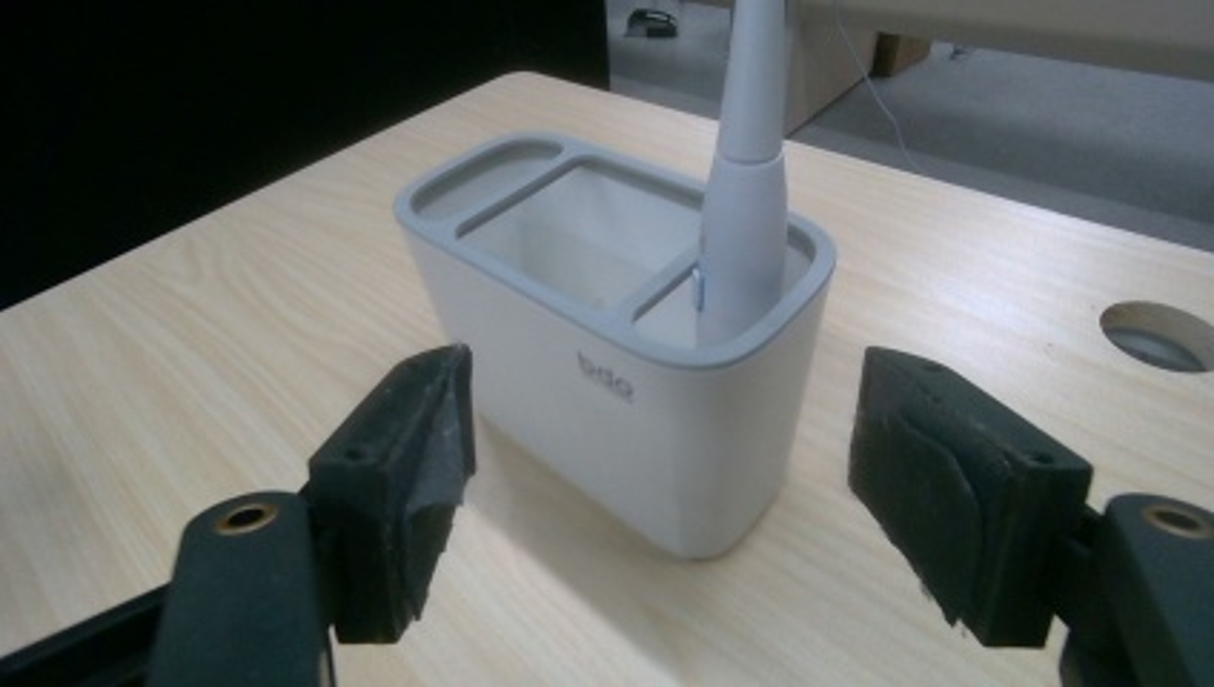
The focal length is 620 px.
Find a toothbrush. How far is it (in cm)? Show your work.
Position in the image: (743, 221)
Opposite edges: (710, 169), (784, 178)
Apparent size = √((784 - 710)² + (178 - 169)²) = 75 px
True size ≈ 1.8 cm
Distance = focal length · true size / apparent size = 620 · 1.8 / 75 = 14.9 cm
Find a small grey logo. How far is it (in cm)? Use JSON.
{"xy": [599, 373], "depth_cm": 17.6}
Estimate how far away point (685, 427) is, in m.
0.170
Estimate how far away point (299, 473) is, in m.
0.279
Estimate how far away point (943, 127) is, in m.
1.583
